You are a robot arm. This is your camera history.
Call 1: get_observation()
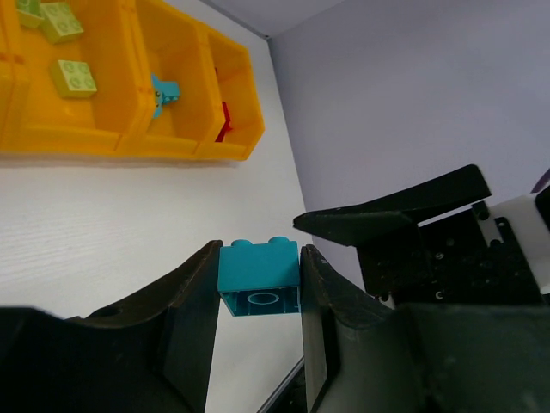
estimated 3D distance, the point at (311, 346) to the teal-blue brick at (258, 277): 3.7 cm
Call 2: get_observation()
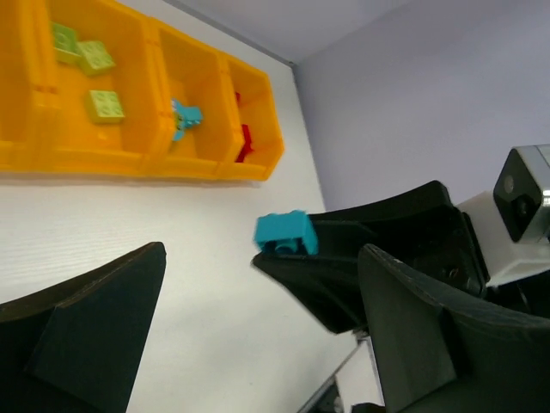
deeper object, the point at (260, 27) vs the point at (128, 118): The point at (260, 27)
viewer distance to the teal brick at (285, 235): 19.8 cm
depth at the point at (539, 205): 15.7 cm
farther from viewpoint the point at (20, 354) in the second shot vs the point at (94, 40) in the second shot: The point at (94, 40) in the second shot
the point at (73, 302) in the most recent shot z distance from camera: 8.3 cm
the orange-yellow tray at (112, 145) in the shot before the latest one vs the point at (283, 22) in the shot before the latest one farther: The point at (283, 22) in the shot before the latest one
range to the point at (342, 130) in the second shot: 82.5 cm
